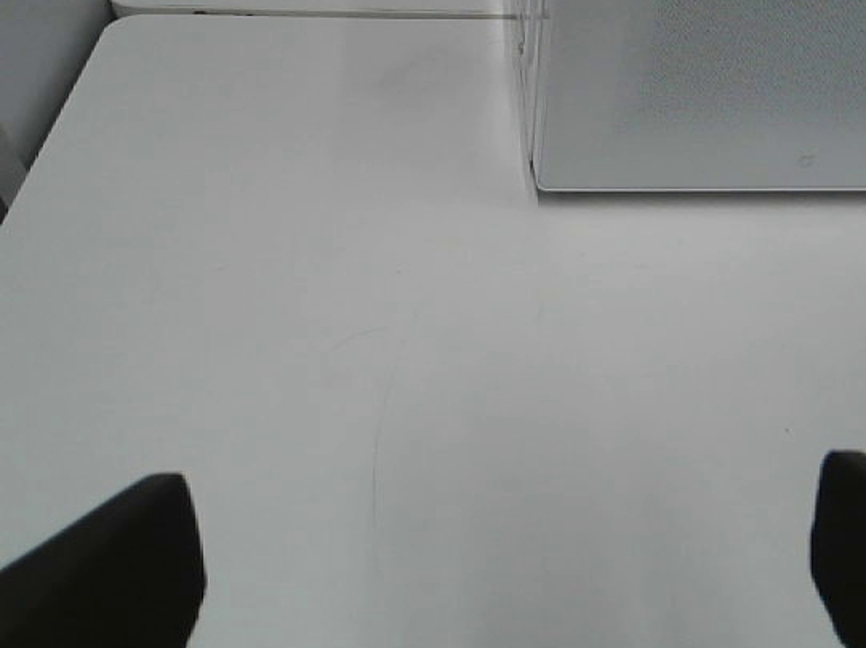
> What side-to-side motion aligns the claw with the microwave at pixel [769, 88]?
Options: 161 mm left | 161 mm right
161 mm right
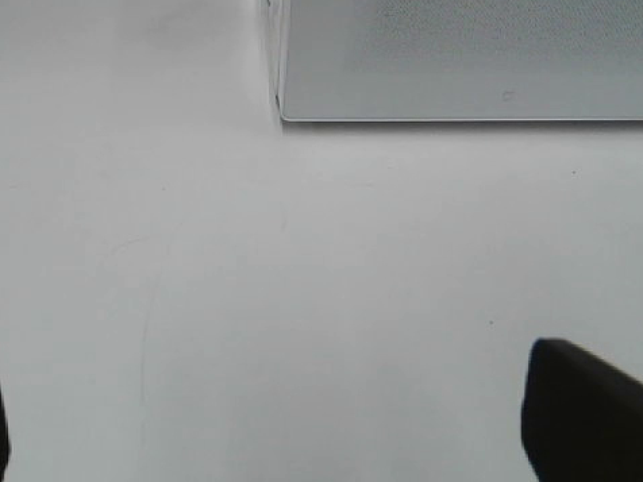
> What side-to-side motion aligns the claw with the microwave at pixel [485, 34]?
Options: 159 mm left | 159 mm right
159 mm right
